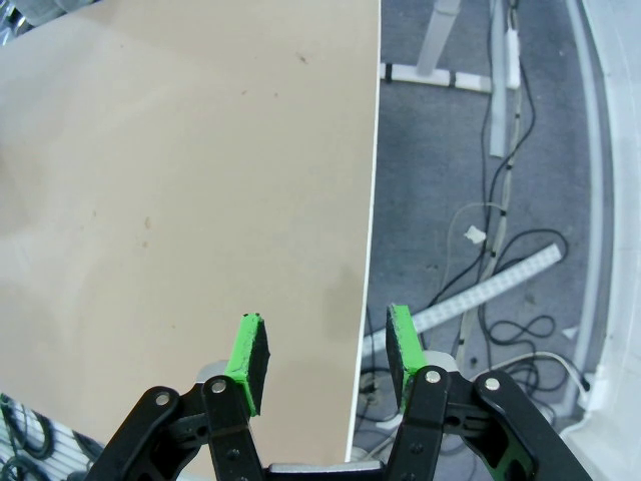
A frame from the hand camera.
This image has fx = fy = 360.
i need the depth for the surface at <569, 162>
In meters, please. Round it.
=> 1.10 meters
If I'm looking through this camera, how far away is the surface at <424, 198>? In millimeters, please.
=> 1168 millimeters
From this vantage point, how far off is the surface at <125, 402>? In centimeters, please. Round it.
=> 35 centimeters
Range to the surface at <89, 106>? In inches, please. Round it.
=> 14 inches
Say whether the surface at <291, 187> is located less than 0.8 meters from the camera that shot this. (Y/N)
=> Y
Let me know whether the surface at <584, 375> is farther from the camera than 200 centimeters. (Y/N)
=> N
